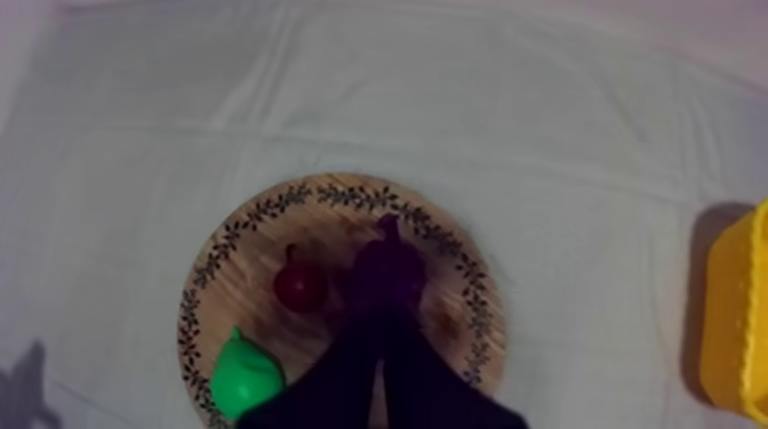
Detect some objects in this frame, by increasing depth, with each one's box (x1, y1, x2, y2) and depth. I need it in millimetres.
yellow plastic basket: [699, 202, 768, 426], 280 mm
green toy fruit: [210, 327, 285, 420], 336 mm
red toy cherry: [273, 244, 328, 313], 360 mm
round wooden plate: [177, 173, 505, 429], 409 mm

